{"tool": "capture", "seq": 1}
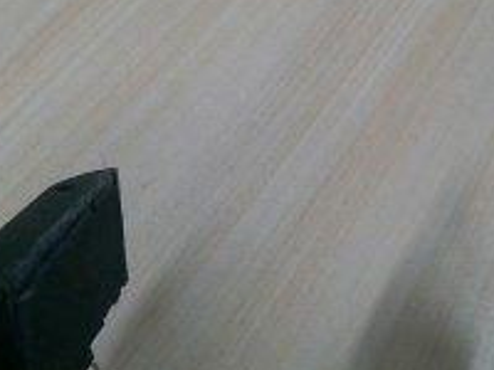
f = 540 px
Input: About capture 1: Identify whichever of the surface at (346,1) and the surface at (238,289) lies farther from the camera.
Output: The surface at (346,1).
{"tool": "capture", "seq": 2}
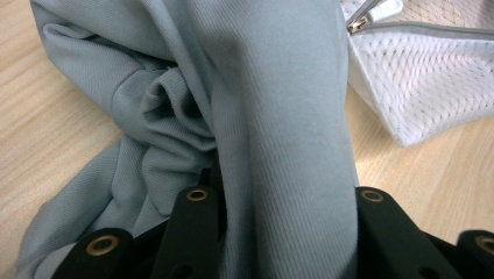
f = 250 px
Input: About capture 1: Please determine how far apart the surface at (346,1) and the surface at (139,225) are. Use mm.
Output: 91 mm.
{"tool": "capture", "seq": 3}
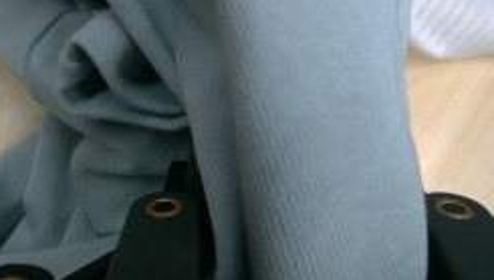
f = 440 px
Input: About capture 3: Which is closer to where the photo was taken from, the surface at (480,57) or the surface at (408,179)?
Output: The surface at (408,179).
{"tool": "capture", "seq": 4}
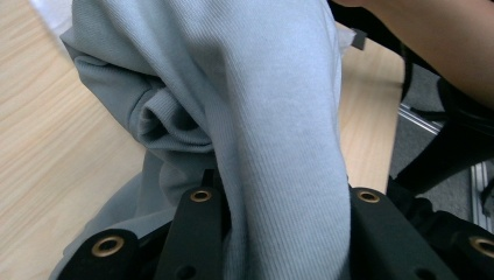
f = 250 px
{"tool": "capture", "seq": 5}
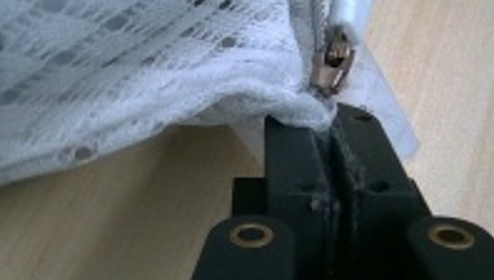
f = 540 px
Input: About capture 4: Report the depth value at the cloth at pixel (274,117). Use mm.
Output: 65 mm.
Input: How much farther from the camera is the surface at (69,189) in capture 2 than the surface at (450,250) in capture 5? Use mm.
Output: 26 mm.
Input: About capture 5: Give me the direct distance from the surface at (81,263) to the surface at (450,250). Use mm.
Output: 75 mm.
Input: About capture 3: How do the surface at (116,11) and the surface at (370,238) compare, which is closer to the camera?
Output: The surface at (370,238).
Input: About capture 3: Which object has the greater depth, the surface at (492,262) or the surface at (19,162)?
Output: The surface at (19,162).
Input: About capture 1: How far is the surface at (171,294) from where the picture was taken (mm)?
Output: 117 mm.
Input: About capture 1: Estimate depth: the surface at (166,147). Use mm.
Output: 133 mm.
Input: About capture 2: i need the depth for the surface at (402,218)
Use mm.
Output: 65 mm.
